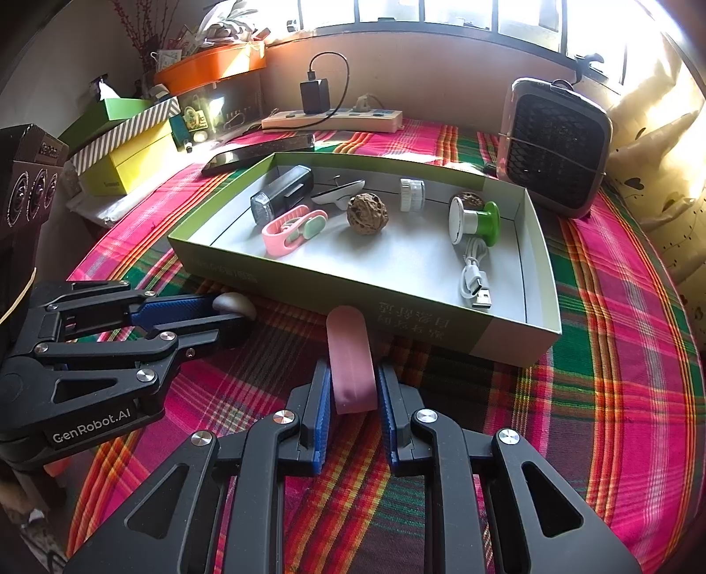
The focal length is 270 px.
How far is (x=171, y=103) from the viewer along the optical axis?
31.2 cm

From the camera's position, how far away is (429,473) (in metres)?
0.063

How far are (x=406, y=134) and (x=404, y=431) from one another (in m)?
0.426

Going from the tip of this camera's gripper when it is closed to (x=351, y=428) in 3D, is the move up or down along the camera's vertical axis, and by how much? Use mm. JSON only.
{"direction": "down", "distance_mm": 23}

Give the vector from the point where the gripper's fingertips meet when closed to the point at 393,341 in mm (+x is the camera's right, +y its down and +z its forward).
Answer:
(21, -13, 12)

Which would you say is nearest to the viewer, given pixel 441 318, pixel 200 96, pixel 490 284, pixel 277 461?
pixel 277 461

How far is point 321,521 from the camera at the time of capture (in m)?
0.086

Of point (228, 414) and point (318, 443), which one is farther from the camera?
point (228, 414)

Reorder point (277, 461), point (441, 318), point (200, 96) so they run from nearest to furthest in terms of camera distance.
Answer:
point (277, 461) → point (441, 318) → point (200, 96)

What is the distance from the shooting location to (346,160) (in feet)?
0.735

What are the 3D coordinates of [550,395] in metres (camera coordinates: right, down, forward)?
(0.108, 0.053, 0.111)

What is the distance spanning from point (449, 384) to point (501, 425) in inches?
1.38

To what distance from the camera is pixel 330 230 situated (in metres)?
0.202

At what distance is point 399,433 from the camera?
0.072m

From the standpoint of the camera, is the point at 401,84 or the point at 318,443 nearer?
the point at 318,443

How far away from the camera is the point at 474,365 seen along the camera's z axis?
0.420ft

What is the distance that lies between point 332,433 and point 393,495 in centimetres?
4.0

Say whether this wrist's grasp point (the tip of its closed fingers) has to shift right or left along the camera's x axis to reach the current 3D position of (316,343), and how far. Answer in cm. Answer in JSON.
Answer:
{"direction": "left", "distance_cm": 2.0}

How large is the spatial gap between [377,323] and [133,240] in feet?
0.958

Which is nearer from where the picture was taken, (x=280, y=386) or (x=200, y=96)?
(x=280, y=386)

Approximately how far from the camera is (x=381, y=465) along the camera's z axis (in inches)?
4.01

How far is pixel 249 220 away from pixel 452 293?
174mm

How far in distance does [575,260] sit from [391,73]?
490mm

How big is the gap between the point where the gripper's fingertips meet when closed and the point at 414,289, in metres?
0.064

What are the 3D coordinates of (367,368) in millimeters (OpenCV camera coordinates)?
(7, 29, 108)

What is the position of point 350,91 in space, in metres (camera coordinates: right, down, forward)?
(-0.002, -0.441, 0.465)

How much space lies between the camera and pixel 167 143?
1.253ft
